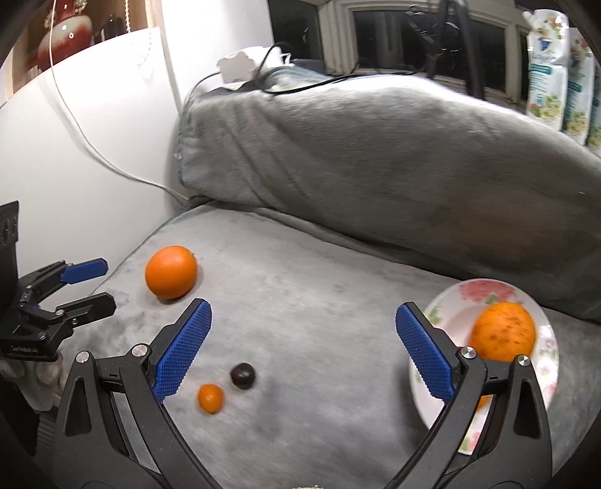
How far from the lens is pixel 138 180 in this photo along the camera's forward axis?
1.093ft

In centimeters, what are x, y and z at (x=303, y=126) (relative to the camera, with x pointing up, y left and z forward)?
(11.6, -0.2, 22.3)

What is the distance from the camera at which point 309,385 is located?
17.4 cm

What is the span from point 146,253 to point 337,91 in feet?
1.26

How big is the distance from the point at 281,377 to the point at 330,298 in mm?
98

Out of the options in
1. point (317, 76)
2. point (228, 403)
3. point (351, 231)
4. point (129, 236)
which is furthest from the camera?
point (129, 236)

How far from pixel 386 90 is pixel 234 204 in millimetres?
316

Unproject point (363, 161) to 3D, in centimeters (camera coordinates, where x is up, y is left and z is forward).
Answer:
(7.3, -6.0, 21.0)

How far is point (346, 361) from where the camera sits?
187mm

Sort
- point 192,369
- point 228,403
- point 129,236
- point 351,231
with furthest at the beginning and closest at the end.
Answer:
1. point 129,236
2. point 351,231
3. point 192,369
4. point 228,403

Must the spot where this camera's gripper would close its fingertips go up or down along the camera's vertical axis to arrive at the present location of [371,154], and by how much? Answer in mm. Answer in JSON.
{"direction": "up", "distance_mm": 114}

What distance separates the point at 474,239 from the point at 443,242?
0.119ft

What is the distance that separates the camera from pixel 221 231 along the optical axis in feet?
1.17

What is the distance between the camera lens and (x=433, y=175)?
175 millimetres

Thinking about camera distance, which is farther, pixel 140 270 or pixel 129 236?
pixel 129 236

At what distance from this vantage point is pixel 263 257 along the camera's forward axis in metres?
0.30

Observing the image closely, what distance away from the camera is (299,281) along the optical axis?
0.27m

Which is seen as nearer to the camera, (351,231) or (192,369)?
(192,369)

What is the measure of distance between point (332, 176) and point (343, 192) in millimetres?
20

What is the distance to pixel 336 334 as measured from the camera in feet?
0.69

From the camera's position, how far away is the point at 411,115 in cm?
16.1

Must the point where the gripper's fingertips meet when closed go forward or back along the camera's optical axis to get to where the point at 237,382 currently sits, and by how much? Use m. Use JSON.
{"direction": "forward", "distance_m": 0.039}

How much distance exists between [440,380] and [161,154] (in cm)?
48.0

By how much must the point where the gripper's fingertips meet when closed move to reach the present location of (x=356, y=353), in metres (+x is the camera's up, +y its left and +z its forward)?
(-0.071, -0.049, 0.062)

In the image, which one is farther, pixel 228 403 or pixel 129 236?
pixel 129 236

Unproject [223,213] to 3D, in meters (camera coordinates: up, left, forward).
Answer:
(0.042, 0.139, 0.392)

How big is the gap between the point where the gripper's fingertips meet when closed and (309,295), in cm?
12.4
